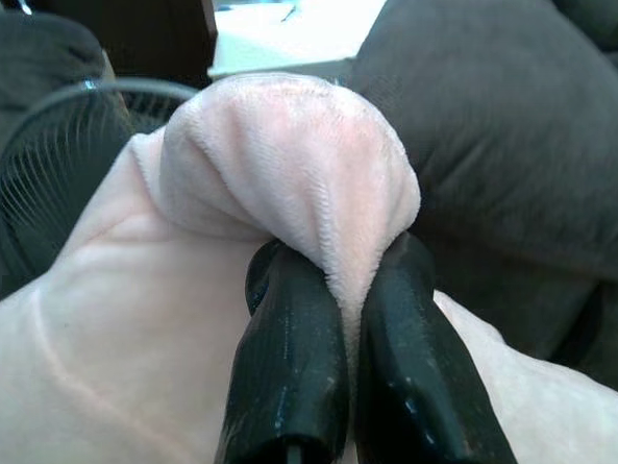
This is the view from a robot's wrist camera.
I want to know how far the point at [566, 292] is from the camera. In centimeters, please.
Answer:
Maybe 35.1 centimeters.
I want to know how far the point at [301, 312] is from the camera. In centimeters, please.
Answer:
Maybe 6.1 centimeters.
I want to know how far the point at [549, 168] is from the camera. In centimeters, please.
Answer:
Maybe 26.5 centimeters.
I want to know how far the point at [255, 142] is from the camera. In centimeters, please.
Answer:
Maybe 7.5 centimeters.
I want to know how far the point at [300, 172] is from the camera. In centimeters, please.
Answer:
Maybe 7.1 centimeters.
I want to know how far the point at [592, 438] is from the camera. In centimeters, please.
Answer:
Maybe 14.4 centimeters.
